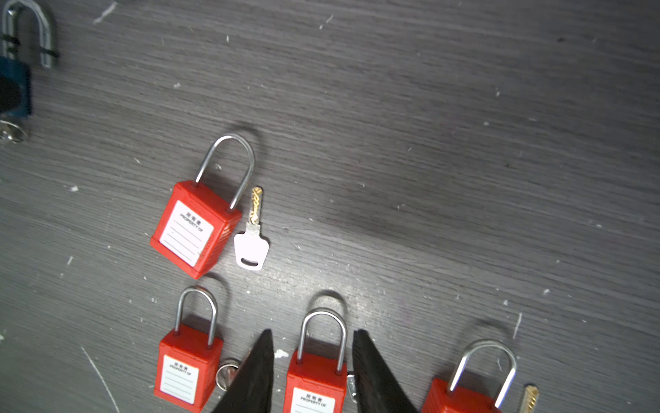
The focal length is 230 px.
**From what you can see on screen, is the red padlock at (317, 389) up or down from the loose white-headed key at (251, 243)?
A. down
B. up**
A

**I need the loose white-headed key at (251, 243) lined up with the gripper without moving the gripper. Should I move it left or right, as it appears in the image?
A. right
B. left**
A

